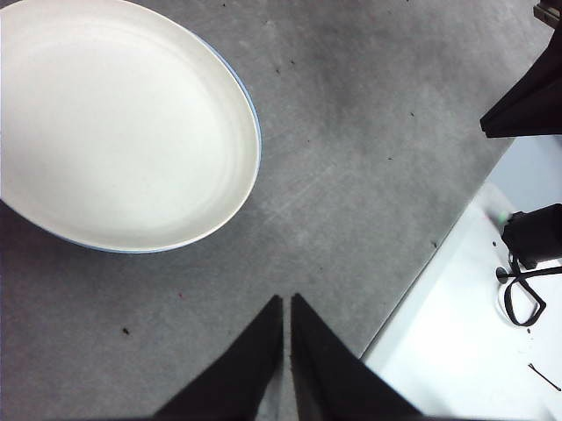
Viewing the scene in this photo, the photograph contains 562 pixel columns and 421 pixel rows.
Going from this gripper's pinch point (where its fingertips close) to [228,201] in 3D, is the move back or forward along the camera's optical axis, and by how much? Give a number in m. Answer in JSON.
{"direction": "forward", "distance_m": 0.165}

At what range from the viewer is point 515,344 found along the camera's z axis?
0.45 m

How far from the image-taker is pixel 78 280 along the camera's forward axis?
26.7 centimetres

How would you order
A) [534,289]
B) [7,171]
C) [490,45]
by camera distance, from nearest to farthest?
[7,171] < [534,289] < [490,45]

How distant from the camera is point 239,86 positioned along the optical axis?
0.31 meters

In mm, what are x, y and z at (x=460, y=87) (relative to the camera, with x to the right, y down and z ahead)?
(238, -171, 551)

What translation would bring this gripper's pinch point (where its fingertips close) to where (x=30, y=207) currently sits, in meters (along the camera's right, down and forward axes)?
(-0.148, -0.032, 0.106)

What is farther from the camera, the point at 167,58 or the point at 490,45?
the point at 490,45

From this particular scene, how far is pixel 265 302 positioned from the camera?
326 millimetres

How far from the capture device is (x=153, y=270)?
291mm

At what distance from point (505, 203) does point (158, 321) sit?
0.45 m

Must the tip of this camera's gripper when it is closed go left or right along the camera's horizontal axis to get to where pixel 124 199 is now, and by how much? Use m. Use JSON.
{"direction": "left", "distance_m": 0.113}

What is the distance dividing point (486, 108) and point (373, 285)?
34.7 cm

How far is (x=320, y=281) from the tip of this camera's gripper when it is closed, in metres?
0.24

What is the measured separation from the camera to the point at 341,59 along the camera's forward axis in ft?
1.49

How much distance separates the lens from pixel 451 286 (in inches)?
16.94

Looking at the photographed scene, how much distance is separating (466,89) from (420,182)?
19.7 centimetres

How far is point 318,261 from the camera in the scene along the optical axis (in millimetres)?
362

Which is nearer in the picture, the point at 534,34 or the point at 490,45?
the point at 490,45

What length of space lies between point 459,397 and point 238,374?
1.279ft

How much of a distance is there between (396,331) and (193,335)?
194 millimetres

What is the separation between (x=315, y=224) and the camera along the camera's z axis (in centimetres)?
37.2

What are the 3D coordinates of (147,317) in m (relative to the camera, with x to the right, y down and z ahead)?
(-0.098, 0.075, 0.281)

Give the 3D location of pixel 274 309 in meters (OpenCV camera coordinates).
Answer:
(-0.004, 0.027, 0.108)

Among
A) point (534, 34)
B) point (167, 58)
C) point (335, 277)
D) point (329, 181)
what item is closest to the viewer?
point (167, 58)

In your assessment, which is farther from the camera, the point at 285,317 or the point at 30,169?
the point at 285,317

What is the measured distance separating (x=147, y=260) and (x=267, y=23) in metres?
0.27
